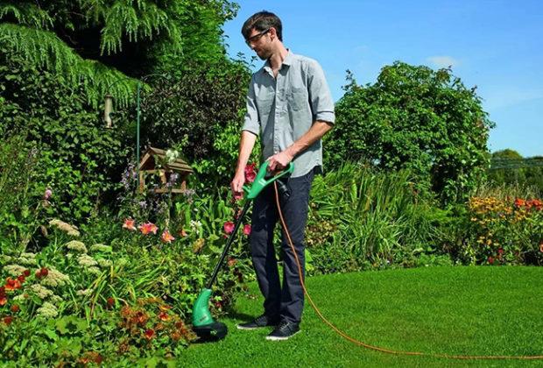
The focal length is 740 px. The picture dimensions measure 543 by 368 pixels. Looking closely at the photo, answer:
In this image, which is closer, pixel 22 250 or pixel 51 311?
pixel 51 311

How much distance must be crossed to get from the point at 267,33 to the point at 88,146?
441 cm

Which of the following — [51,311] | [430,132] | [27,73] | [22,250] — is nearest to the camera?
[51,311]

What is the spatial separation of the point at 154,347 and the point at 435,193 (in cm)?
691

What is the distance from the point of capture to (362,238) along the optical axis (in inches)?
301

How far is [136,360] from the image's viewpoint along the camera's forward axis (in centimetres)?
357

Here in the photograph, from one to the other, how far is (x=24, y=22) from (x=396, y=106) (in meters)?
4.97

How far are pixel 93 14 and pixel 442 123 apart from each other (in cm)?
481

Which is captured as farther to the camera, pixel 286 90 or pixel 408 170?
pixel 408 170

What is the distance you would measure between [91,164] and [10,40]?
190 centimetres

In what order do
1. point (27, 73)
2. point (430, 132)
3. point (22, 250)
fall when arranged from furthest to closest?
point (430, 132) > point (27, 73) > point (22, 250)

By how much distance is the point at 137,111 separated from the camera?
8.56 meters

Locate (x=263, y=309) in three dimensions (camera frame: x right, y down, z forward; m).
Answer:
(-0.06, 0.84, 4.94)

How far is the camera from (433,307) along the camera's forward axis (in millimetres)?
5141

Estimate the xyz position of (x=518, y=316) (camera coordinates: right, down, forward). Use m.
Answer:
(1.61, 0.87, 4.83)

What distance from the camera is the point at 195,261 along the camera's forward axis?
4703mm

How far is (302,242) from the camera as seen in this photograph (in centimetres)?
410

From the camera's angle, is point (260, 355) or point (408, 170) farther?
point (408, 170)

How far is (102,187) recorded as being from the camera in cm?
799

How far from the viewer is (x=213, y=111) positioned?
8.16 meters

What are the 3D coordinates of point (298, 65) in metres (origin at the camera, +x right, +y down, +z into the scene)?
(0.15, -0.66, 4.09)

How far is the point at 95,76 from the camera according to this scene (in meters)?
9.18

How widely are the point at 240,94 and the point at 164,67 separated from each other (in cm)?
251
